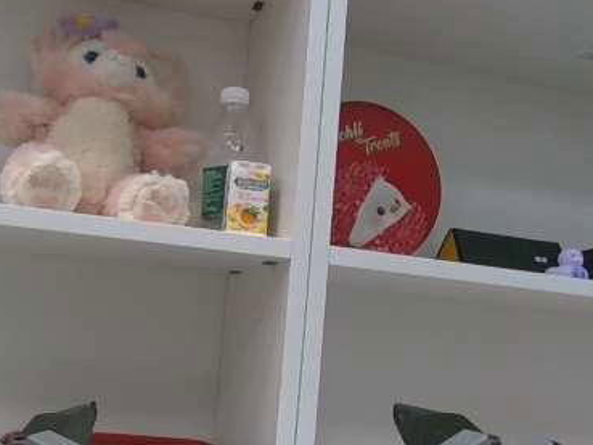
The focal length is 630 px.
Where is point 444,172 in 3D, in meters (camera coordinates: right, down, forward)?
(0.209, -0.069, 0.943)

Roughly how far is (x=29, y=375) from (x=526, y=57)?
0.777 metres

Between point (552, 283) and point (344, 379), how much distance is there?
29.3 cm

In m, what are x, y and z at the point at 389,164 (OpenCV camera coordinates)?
(0.115, -0.071, 0.825)

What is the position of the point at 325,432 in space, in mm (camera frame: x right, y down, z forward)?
(38, 278, 823)

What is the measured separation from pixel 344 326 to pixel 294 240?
0.296m

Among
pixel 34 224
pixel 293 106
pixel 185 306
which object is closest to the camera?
pixel 34 224

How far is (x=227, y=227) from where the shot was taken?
0.616 meters

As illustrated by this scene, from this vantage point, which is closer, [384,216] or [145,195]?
[145,195]

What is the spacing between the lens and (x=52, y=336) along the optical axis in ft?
2.345

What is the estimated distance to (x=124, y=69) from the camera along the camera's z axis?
0.688 metres

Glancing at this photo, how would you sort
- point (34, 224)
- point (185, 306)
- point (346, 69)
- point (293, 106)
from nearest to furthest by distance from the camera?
1. point (34, 224)
2. point (293, 106)
3. point (185, 306)
4. point (346, 69)

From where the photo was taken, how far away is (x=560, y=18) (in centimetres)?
82.2

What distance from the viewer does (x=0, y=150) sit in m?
0.725

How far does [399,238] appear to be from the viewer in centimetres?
81.3

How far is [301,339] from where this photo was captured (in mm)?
581

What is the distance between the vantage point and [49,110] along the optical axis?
0.664m

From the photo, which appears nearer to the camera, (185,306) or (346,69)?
(185,306)

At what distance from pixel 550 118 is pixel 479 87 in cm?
12.7

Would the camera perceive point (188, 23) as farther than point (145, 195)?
Yes

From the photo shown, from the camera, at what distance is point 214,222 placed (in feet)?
2.203

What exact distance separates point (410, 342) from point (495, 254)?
16.5 cm

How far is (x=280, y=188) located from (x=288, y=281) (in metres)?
0.105
